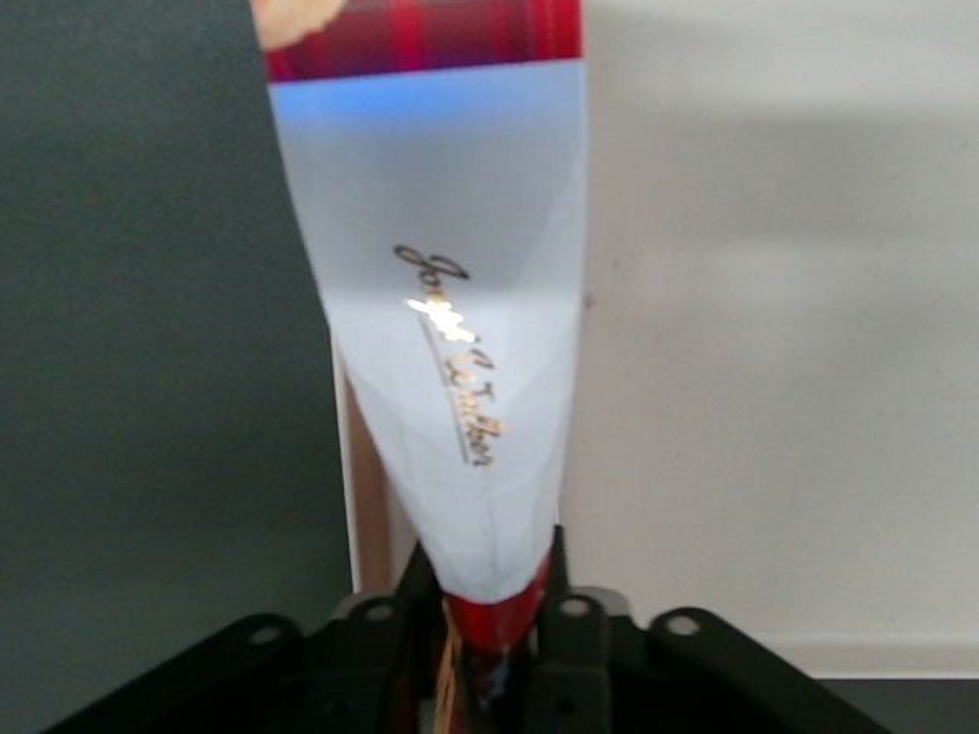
* **the cream tray at (796, 354) left or right of hand:** Right.
* **depth reading for the red cookie box at (445, 288):** 8.1 cm.
* **the cream tray at (796, 354) ahead of fingertips along the tool axis:** 3.3 cm.
* **the cream tray at (796, 354) vertical misalignment, end effector frame:** 4.5 cm up.
* **vertical error from the gripper axis to the red cookie box at (445, 288), wrist view:** 7.2 cm up.
